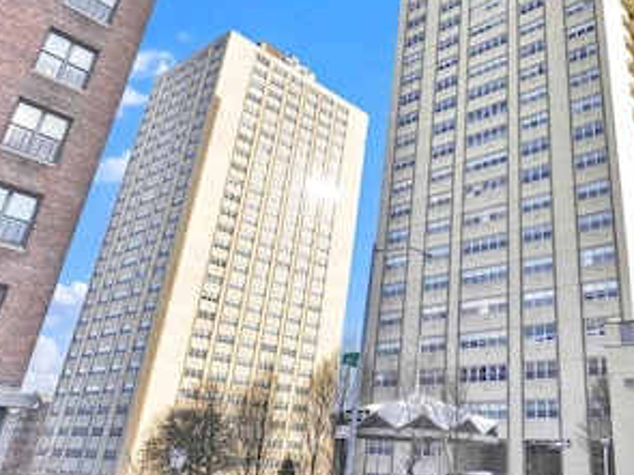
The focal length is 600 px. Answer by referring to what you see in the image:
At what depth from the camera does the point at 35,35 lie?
844 inches

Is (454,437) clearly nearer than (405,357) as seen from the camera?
Yes

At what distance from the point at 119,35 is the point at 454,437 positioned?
28.1 m

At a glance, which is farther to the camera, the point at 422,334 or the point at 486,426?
the point at 422,334

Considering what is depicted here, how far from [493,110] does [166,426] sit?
53.9 metres

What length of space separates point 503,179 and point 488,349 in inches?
624

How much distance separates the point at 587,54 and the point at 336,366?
4186 centimetres

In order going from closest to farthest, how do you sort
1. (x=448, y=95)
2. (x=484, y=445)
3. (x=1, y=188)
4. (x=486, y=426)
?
(x=1, y=188) < (x=486, y=426) < (x=484, y=445) < (x=448, y=95)

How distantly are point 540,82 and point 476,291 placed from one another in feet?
70.7

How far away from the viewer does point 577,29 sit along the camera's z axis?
53014 mm

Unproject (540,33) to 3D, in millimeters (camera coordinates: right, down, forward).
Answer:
(23193, -21040, 56461)

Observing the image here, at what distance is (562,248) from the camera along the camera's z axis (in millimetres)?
48741

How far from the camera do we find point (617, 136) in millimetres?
46751

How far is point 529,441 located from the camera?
152 feet

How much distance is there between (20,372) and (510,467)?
37.6 meters

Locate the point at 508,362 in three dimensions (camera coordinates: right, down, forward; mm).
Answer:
(16454, 10452, 49779)

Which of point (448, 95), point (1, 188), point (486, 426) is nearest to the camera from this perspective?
point (1, 188)

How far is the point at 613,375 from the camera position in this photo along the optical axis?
29214 mm

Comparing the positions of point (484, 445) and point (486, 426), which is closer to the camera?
point (486, 426)

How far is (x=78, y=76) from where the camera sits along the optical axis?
72.6ft

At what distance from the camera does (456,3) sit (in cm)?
6674

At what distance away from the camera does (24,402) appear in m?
19.2

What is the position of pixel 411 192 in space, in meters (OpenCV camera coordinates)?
(10.55, -4.88, 63.18)
